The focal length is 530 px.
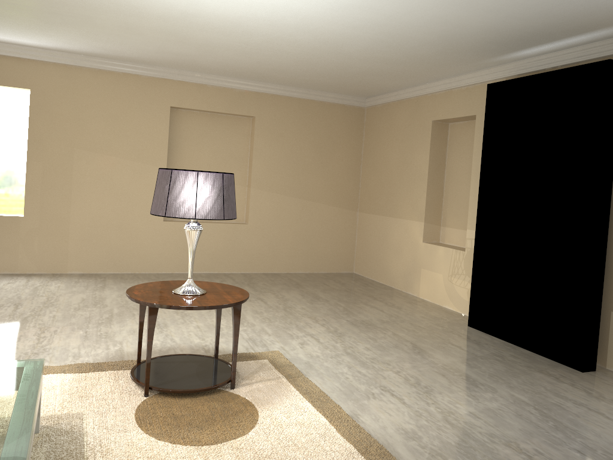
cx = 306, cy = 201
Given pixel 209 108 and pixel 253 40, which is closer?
pixel 253 40

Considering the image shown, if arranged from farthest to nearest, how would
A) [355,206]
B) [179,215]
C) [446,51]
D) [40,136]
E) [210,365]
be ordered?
[355,206]
[40,136]
[446,51]
[210,365]
[179,215]

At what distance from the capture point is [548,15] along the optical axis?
3.46m

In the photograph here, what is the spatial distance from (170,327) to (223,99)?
320 centimetres

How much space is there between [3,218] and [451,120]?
4824 mm

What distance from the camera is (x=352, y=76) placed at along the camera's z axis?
19.1ft

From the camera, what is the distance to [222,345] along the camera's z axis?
145 inches

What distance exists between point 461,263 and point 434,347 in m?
1.45

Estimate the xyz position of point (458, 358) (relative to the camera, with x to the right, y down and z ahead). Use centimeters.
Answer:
(108, 111, 376)

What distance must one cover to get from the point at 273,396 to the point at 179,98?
13.8ft

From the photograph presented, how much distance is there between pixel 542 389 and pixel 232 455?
6.74 ft

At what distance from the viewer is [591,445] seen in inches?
101

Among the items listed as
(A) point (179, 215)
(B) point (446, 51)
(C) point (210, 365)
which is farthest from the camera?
(B) point (446, 51)

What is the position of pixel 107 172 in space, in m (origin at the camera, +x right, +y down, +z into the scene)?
(-2.21, -0.33, 5.90)

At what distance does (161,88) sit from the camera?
6076mm

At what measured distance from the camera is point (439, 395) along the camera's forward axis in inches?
120

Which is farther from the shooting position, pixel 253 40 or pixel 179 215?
pixel 253 40

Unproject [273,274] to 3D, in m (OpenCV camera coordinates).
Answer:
(-0.41, 0.91, 6.63)

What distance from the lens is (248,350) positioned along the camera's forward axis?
11.8ft

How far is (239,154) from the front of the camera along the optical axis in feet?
21.8

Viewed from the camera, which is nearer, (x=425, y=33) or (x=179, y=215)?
(x=179, y=215)

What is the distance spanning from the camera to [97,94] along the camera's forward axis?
5813mm

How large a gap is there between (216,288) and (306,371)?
77 centimetres
